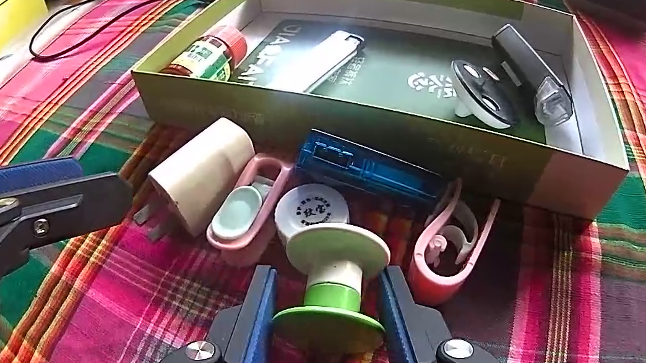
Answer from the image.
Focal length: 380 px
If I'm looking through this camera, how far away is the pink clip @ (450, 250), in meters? 0.131 m
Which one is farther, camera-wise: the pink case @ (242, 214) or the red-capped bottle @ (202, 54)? The red-capped bottle
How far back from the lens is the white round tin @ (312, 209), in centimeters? 13.5 cm
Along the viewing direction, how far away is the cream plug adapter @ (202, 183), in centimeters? 13.7 cm
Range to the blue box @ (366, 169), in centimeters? 13.5 cm
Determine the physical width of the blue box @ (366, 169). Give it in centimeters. 1.6 cm
